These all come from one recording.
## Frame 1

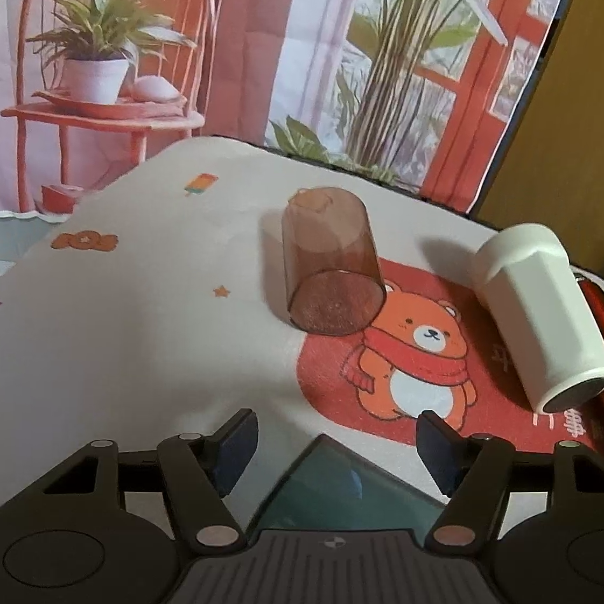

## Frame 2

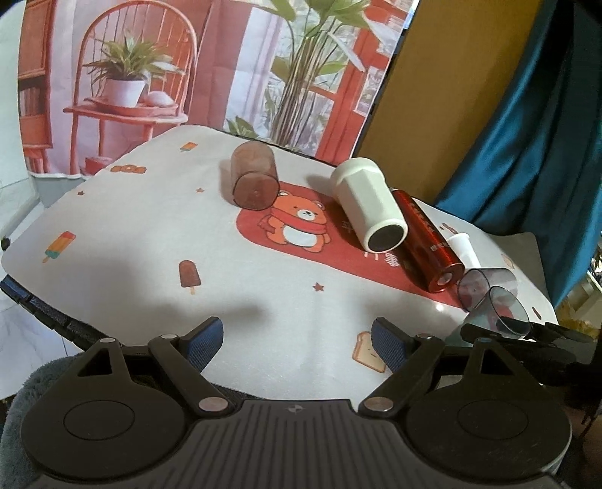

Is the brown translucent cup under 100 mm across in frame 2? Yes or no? Yes.
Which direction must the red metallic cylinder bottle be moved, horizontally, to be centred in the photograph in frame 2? Left.
